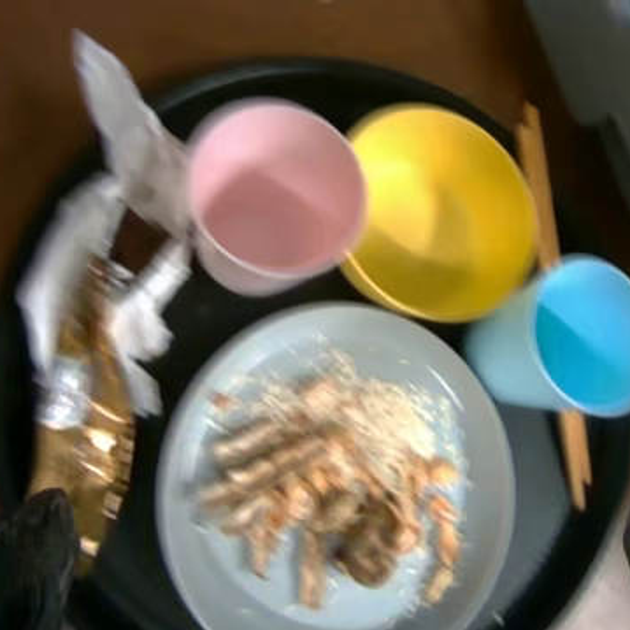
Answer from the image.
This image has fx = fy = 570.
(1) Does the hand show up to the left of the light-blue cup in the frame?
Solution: Yes.
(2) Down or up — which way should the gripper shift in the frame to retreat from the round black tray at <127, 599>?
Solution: up
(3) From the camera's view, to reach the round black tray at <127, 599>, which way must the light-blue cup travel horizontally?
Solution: left
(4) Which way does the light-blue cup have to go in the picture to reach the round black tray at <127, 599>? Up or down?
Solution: down
